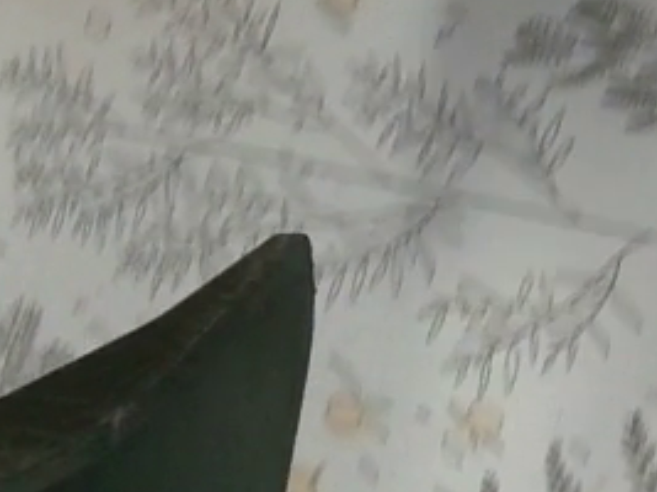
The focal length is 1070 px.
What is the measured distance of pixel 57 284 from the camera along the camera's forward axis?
27.9 centimetres

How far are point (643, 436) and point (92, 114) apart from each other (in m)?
0.147

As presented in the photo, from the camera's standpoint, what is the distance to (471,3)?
220mm

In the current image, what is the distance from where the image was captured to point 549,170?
0.729 feet

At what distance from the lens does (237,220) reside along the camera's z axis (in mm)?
255

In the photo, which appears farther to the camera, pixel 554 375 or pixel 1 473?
pixel 554 375

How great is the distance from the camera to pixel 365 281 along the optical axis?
246 mm

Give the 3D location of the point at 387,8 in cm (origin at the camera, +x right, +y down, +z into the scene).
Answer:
(1.3, -5.1, 22.8)

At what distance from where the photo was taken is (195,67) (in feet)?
0.818

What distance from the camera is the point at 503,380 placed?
0.781 feet

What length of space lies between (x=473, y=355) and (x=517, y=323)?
0.043 ft

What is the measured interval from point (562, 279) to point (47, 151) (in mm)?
128

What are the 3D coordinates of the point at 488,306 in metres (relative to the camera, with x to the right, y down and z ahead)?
(0.036, 0.013, 0.235)

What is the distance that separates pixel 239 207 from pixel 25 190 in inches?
2.27

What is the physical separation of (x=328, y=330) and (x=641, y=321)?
7.2cm

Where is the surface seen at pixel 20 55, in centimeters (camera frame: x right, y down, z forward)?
(-7.2, -4.6, 26.7)

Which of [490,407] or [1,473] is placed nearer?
[1,473]

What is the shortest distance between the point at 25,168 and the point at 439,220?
4.15 inches

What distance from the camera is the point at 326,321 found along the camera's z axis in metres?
0.252

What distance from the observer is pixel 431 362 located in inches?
9.60
